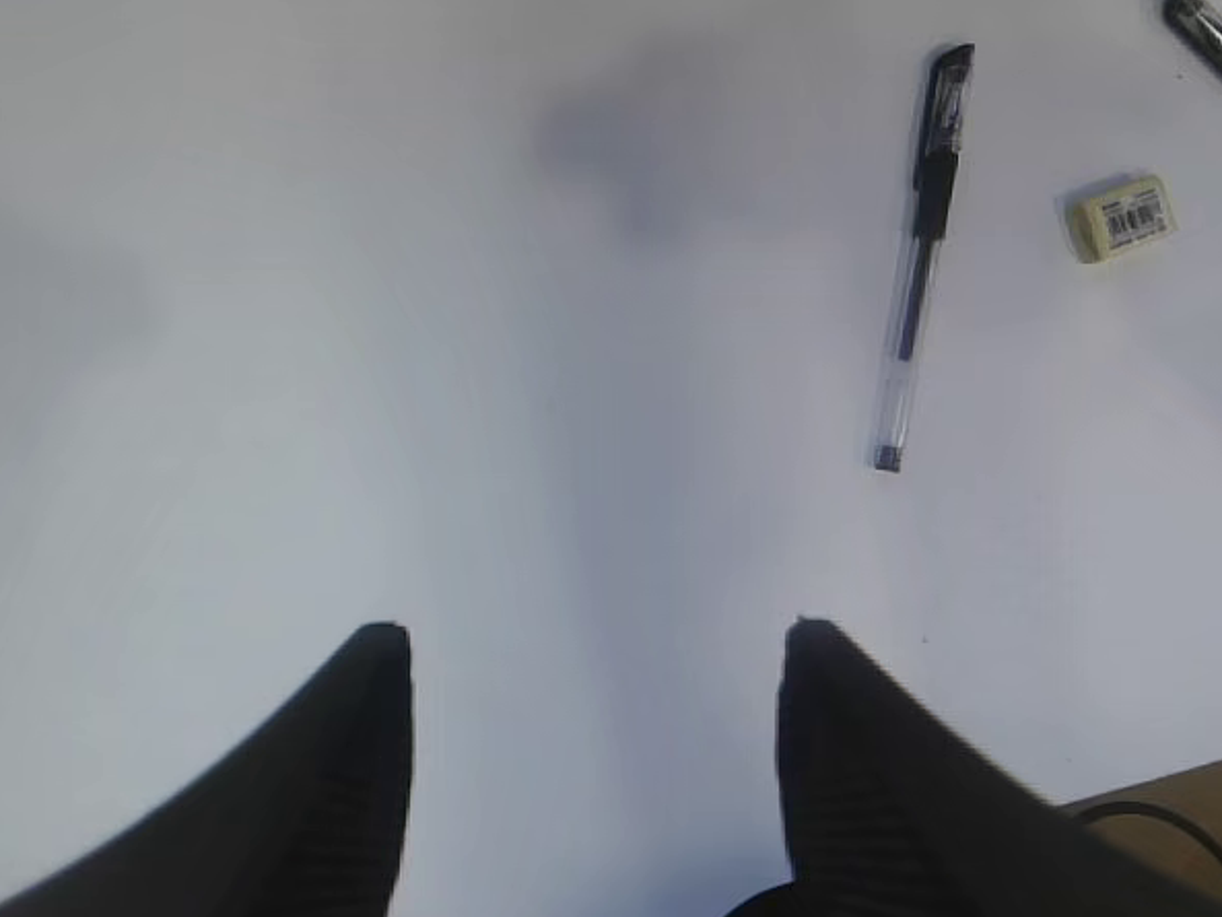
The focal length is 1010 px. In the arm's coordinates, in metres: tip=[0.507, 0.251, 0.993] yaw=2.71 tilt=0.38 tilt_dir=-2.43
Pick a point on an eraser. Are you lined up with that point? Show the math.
Eraser: at (1130, 215)
Spot straight below the gripper: (479, 508)
Gap right in the image: about 0.231 m
Gap up in the image: about 0.103 m
Image right, in the arm's axes = (cos(yaw), sin(yaw)) = (cos(2.71), sin(2.71)) = (-0.908, 0.418)
Image up, in the arm's axes = (-sin(yaw), cos(yaw)) = (-0.418, -0.908)
Move = gap right * image right + gap up * image up = 0.231 * (-0.908, 0.418) + 0.103 * (-0.418, -0.908) = (-0.253, 0.003) m
Target = tip + move = (0.507, 0.251) + (-0.253, 0.003) = (0.254, 0.254) m
Distance to move = sqrt((-0.253)^2 + 0.003^2) = 0.253 m
Lined up (within 0.02 m)? 0.253 >= 0.02, so no
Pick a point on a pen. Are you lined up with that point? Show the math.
Pen: at (953, 71)
Spot straight below the gripper: (479, 508)
Gap right in the image: about 0.164 m
Gap up in the image: about 0.151 m
Image right, in the arm's axes = (cos(yaw), sin(yaw)) = (cos(2.71), sin(2.71)) = (-0.908, 0.418)
Image up, in the arm's axes = (-sin(yaw), cos(yaw)) = (-0.418, -0.908)
Move = gap right * image right + gap up * image up = 0.164 * (-0.908, 0.418) + 0.151 * (-0.418, -0.908) = (-0.212, -0.069) m
Target = tip + move = (0.507, 0.251) + (-0.212, -0.069) = (0.295, 0.182) m
Distance to move = sqrt((-0.212)^2 + (-0.069)^2) = 0.223 m
Lined up (within 0.02 m)? 0.223 >= 0.02, so no
